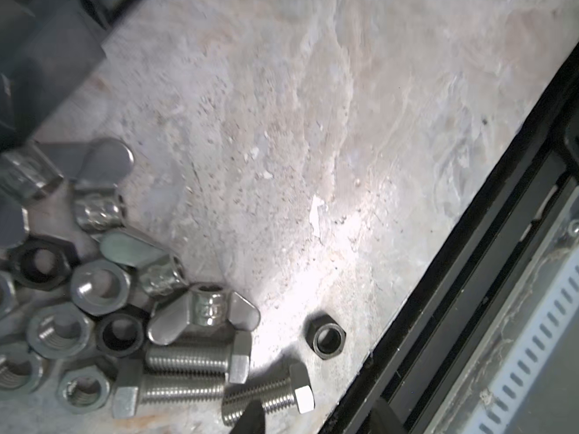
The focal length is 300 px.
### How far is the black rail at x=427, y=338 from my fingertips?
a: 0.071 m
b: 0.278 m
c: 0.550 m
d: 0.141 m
d

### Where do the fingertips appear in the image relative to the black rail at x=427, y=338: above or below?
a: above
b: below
b

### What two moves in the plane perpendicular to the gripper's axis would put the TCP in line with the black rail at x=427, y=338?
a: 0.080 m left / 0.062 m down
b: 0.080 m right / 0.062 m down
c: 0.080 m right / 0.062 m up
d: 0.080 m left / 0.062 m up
b

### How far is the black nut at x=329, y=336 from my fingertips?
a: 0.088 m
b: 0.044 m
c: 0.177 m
a

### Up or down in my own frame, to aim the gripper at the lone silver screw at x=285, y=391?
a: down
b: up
a

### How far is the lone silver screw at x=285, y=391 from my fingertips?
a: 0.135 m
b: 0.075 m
b

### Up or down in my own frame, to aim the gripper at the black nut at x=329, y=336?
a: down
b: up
a

